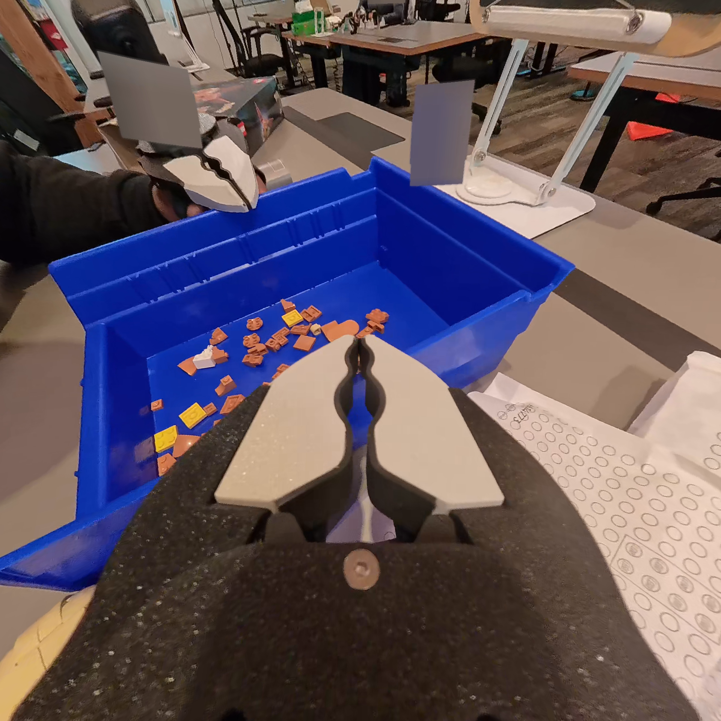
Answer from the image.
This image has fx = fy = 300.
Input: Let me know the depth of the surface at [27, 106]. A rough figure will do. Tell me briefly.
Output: I'd say 1.60 m.
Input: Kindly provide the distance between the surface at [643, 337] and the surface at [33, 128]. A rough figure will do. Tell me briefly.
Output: Somewhere around 2.63 m.
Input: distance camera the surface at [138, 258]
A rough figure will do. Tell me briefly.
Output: Maybe 0.24 m.
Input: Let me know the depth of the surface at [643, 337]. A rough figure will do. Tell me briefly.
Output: It's 0.25 m away.
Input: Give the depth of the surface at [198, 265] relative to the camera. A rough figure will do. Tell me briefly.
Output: About 0.26 m.
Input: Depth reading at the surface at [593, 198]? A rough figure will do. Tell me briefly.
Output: It's 0.38 m away.
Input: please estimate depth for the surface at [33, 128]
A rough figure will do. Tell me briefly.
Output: It's roughly 1.58 m from the lens.
